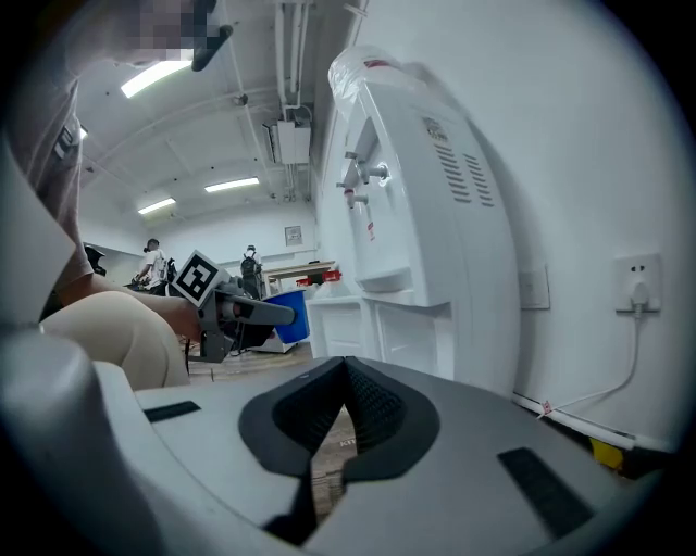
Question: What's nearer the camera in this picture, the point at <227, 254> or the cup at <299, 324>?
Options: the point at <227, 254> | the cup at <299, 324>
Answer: the cup at <299, 324>

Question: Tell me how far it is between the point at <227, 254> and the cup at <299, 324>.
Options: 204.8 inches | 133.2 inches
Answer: 204.8 inches

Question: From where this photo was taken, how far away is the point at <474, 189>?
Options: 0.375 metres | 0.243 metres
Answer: 0.243 metres

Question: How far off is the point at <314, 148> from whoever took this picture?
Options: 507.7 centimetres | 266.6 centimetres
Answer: 266.6 centimetres

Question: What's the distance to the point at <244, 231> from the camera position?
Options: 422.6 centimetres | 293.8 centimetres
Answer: 422.6 centimetres

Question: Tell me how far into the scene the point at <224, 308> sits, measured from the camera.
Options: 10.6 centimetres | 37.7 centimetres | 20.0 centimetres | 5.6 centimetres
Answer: 20.0 centimetres

